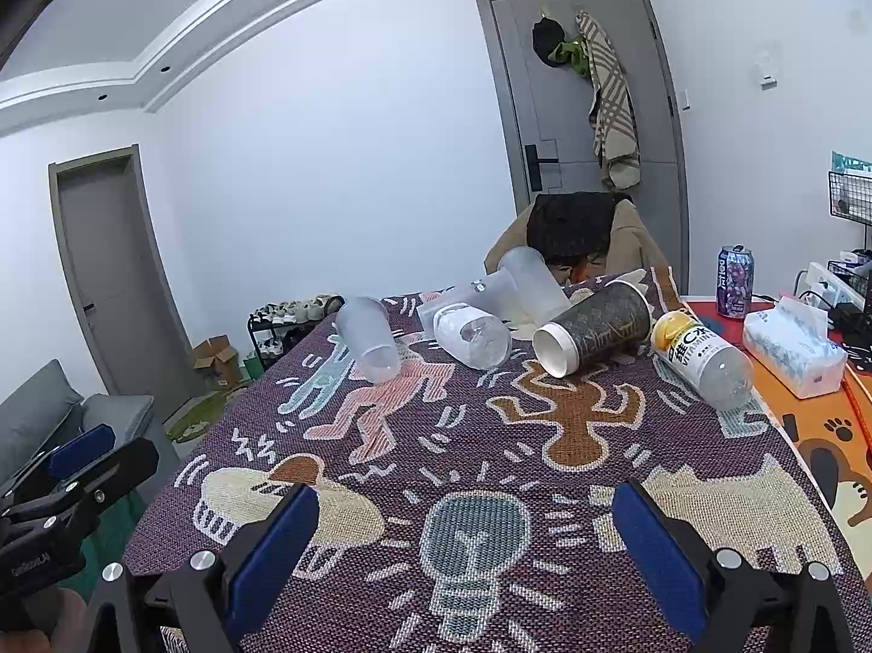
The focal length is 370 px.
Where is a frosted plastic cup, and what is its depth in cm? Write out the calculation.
Position in the image: (361, 320)
Endpoints: (349, 349), (389, 329)
Span in pixels = √((389 - 349)² + (349 - 329)²) = 45 px
Physical span ≈ 6.2 cm
Depth = focal length · physical span / span in pixels = 370 · 6.2 / 45 = 51.0 cm
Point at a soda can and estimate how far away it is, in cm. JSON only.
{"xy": [734, 279], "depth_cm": 45.6}
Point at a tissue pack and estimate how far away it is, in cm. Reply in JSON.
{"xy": [781, 328], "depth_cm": 32.8}
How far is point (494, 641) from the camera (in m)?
0.177
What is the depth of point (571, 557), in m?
0.220
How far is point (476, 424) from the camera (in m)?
0.371
